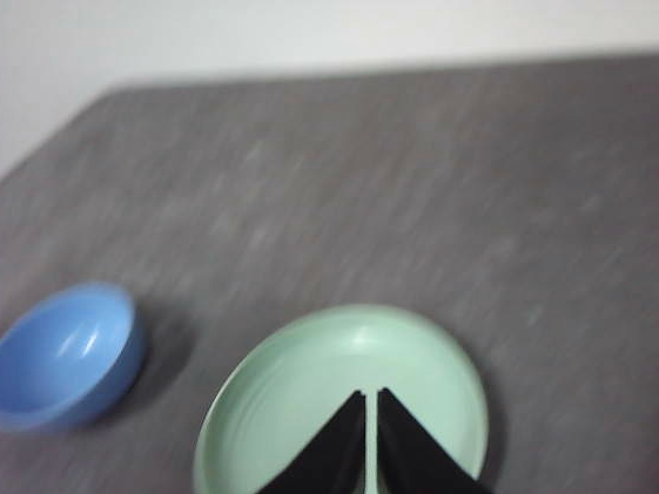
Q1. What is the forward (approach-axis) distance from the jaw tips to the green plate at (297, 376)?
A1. 255 millimetres.

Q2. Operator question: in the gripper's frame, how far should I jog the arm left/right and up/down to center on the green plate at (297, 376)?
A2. Left 56 millimetres, down 148 millimetres.

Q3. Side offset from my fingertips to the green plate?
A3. Left 56 millimetres.

